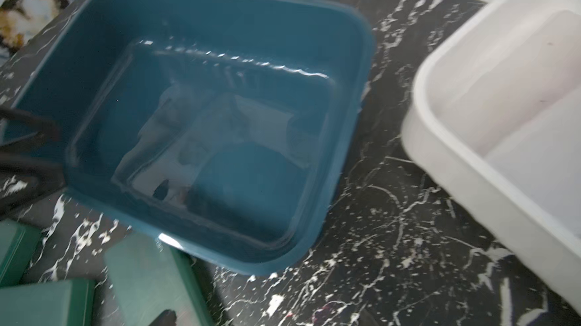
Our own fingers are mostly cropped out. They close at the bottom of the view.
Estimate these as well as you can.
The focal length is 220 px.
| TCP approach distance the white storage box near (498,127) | 5.6 inches. |
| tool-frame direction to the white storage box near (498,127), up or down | Up. |
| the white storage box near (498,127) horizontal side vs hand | Right. |
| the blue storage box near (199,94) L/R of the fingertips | Left. |
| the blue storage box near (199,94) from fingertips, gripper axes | 3.6 inches to the left, 2.6 inches up, 10.2 inches forward. |
